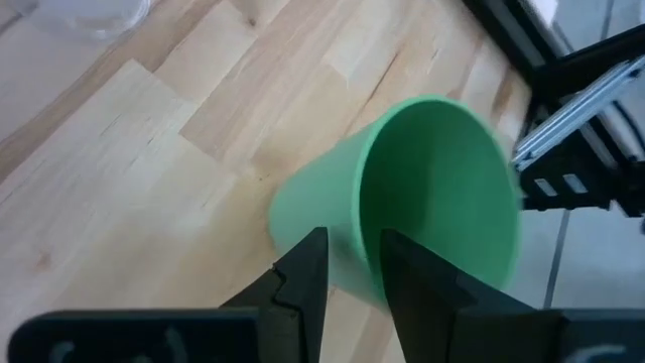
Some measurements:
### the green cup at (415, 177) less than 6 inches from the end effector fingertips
yes

